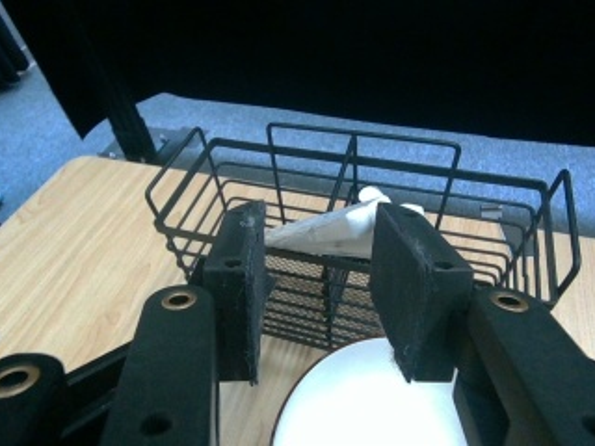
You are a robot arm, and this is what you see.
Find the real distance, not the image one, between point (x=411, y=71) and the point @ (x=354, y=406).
102.8 cm
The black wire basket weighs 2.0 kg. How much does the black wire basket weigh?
2.0 kg
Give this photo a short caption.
Gripper over a wire basket and dish
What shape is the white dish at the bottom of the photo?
Round
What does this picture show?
A black two-jawed gripper reaches over a wooden table that holds a black wire basket with a white object in it and a round white dish with a dark rim.
